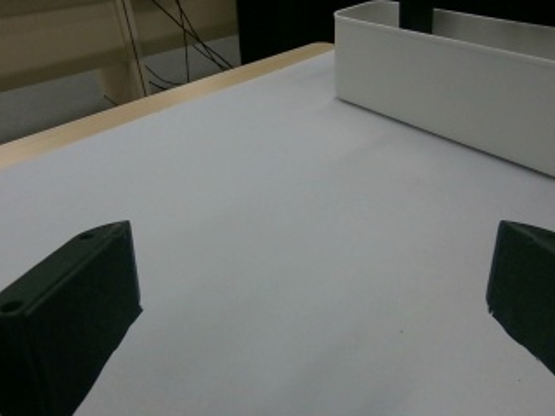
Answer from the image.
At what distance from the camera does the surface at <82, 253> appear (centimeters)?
7.4
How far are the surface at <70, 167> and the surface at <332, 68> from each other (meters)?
0.380
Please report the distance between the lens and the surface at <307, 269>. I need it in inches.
10.0
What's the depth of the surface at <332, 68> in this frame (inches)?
21.8
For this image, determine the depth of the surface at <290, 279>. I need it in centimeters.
24.8
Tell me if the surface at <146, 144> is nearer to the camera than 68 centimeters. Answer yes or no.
Yes.
